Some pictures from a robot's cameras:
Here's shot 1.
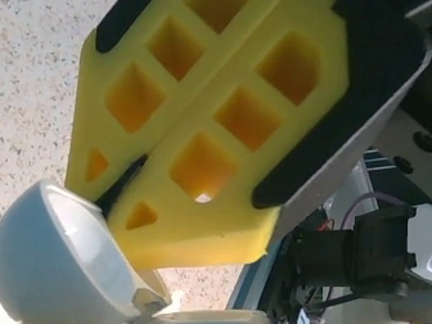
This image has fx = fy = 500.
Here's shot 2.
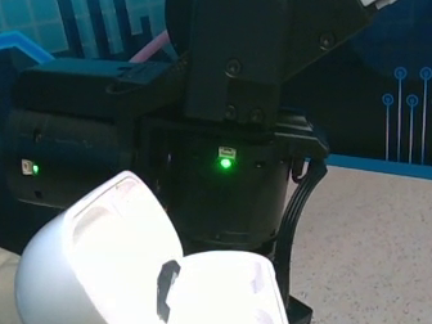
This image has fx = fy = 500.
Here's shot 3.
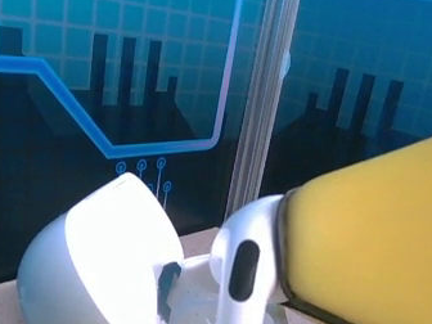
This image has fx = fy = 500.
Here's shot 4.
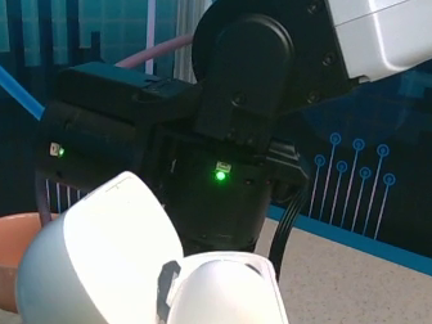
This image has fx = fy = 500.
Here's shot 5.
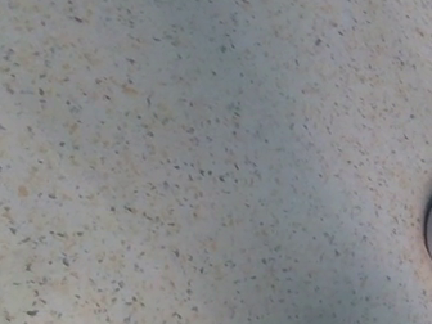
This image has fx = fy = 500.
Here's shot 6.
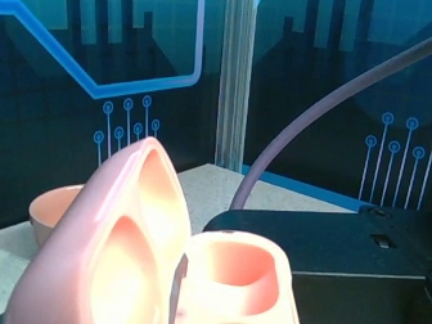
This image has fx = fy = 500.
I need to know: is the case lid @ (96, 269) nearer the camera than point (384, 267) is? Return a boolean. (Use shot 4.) true
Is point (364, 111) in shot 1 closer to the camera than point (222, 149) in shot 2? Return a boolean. true
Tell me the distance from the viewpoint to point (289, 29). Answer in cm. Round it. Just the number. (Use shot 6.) 82
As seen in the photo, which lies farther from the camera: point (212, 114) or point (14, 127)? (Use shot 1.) point (14, 127)
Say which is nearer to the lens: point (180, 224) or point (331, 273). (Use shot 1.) point (180, 224)
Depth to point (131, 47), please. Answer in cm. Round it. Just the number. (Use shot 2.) 73
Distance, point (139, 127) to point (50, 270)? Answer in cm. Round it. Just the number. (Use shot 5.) 8
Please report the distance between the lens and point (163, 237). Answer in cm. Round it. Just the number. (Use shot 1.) 9
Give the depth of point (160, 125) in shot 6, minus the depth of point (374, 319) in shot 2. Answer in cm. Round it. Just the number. 37
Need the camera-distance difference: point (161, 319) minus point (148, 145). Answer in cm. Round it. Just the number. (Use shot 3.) -64
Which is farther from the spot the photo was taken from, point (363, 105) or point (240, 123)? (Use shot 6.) point (240, 123)
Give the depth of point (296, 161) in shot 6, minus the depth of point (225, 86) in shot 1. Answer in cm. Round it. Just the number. 77
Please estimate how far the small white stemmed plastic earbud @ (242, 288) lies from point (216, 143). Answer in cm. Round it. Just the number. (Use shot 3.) 76
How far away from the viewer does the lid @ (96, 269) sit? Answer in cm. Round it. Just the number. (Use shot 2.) 6
